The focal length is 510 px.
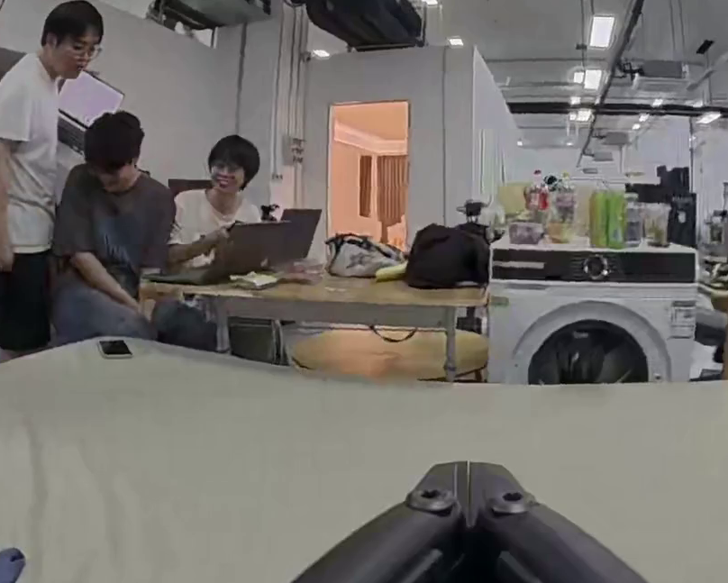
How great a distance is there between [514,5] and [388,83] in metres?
3.011

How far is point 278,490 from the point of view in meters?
0.664

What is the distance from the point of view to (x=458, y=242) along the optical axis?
4.505 ft

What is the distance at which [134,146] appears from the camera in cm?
163.1

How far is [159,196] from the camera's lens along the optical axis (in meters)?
1.869

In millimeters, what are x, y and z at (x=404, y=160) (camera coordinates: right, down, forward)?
(489, -1667, 6402)

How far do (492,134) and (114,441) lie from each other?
701.8 cm

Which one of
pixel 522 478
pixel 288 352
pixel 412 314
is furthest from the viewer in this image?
pixel 288 352

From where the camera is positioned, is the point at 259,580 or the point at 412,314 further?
the point at 412,314

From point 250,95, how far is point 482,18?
161.77 inches

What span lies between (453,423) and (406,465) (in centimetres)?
18.0

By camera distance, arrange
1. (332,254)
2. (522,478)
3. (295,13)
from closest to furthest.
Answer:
(522,478), (332,254), (295,13)

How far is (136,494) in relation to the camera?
627 millimetres

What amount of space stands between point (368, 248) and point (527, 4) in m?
7.579

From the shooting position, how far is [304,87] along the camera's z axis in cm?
650.4

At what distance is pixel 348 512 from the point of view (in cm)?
61.3

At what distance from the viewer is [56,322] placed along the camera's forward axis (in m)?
1.594

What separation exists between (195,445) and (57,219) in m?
1.267

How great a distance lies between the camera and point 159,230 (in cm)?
184.5

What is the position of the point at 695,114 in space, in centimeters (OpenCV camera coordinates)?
(513.5, -275.7, 653.4)

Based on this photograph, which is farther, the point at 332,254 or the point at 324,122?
the point at 324,122

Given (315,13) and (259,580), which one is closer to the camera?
(259,580)

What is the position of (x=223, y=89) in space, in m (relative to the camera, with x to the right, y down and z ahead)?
(-1.878, -2.519, 6.153)
